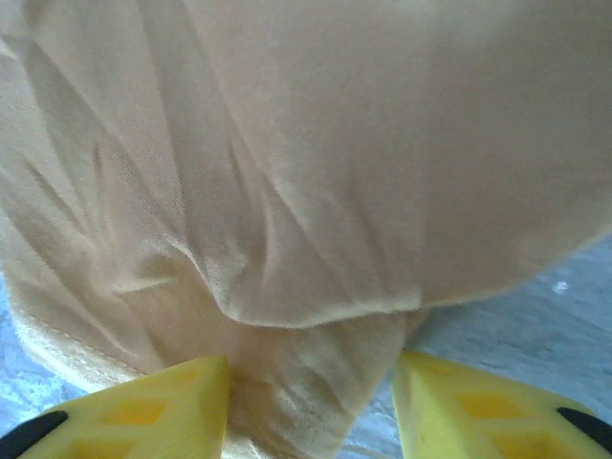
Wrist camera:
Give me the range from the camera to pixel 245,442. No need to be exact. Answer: 11 centimeters.
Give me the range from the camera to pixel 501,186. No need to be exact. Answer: 7 centimeters.
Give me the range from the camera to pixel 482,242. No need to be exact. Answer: 8 centimeters.
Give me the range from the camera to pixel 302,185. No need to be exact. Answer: 9 centimeters.
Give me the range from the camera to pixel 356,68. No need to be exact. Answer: 7 centimeters.
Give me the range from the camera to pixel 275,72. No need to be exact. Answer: 8 centimeters.
